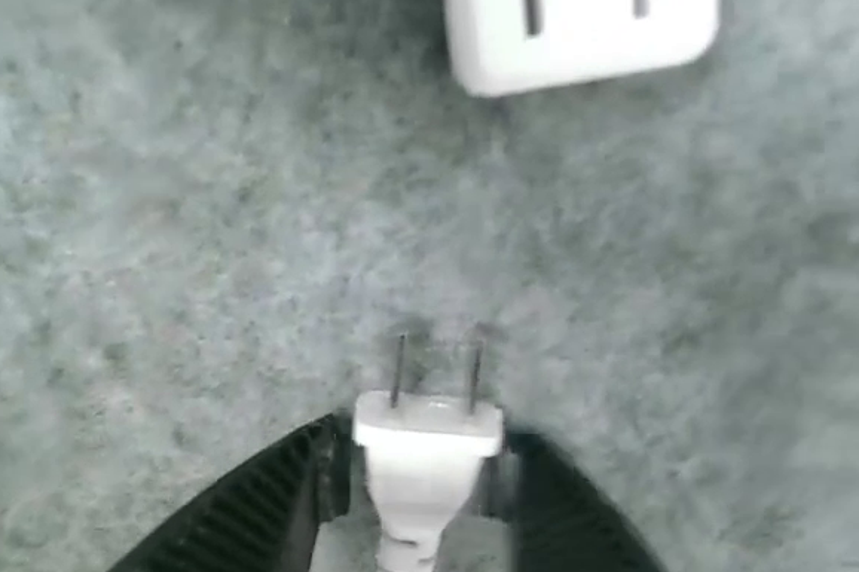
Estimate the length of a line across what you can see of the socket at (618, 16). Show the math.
Actual size ≈ 3.0 cm
Opposite edges: (445, 16), (720, 16)
Size in the image = 720 − 445 = 275 px
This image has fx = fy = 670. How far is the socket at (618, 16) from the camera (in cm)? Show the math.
Depth = focal length × actual size / size in the image = 670 × 3.0 / 275 = 7.3 cm
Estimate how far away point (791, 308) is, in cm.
10.9
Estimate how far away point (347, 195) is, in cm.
10.4
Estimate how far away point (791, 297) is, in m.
0.11
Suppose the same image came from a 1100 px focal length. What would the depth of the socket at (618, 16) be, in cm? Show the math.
Depth = focal length × actual size / size in the image = 1100 × 3.0 / 275 = 12.0 cm
